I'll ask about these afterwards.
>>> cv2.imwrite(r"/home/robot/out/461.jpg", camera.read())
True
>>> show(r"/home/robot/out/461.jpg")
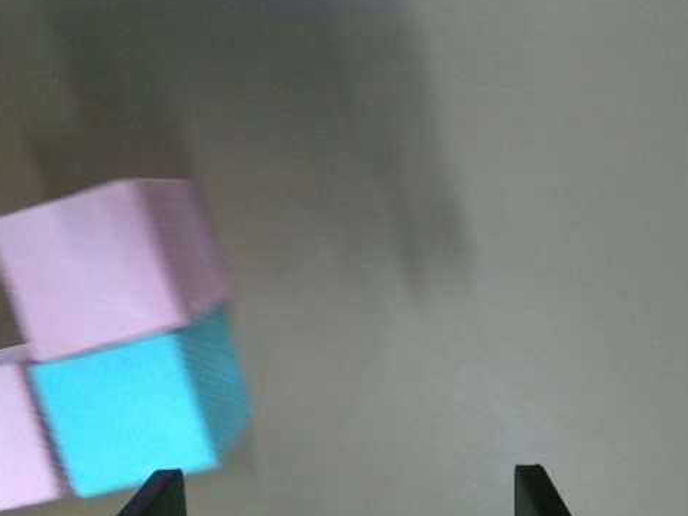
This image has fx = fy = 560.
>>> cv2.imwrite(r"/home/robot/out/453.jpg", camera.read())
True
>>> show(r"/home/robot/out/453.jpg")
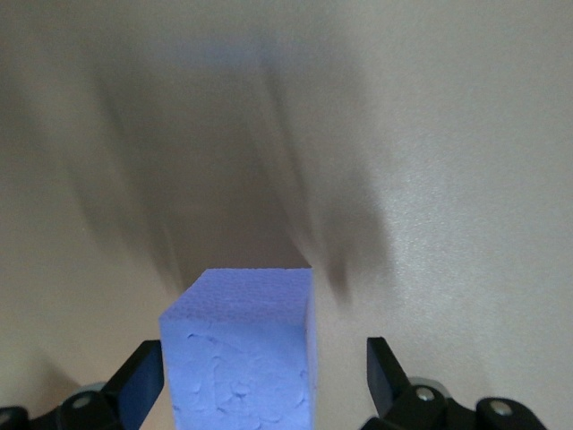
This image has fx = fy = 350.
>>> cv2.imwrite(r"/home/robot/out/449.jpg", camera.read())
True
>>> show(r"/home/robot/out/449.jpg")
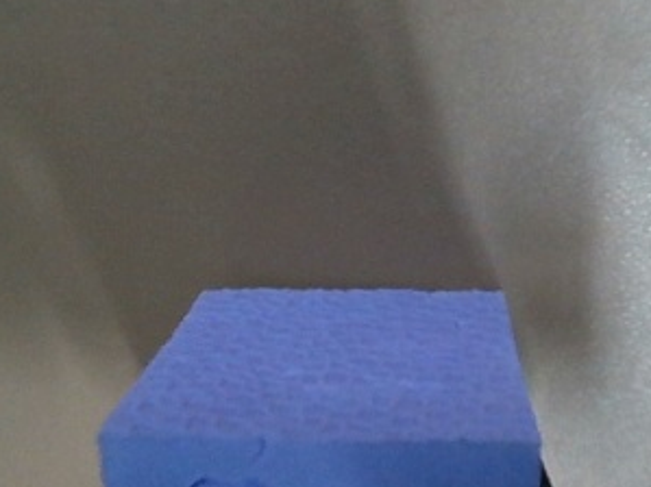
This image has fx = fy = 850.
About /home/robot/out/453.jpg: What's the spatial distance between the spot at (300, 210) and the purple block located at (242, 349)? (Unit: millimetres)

75 millimetres.

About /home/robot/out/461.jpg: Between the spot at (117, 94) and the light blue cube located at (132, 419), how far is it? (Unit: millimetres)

153 millimetres.

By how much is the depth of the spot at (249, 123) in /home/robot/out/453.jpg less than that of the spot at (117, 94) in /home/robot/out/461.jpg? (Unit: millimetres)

104 millimetres.

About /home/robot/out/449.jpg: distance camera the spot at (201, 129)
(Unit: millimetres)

164 millimetres.

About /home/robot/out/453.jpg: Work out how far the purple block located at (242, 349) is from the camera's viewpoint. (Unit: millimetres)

132 millimetres.

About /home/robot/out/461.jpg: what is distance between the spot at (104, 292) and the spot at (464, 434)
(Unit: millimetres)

181 millimetres.

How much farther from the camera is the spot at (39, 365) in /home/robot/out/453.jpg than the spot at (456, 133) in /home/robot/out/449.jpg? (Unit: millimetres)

64 millimetres.

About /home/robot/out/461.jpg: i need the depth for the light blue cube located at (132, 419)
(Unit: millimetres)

220 millimetres.

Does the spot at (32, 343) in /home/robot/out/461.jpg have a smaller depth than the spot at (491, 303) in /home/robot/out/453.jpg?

No.

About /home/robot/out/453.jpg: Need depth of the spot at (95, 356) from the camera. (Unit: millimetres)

213 millimetres.

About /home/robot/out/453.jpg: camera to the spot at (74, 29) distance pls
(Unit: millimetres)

172 millimetres.

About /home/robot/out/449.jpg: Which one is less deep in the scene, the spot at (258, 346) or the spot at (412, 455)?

The spot at (412, 455).

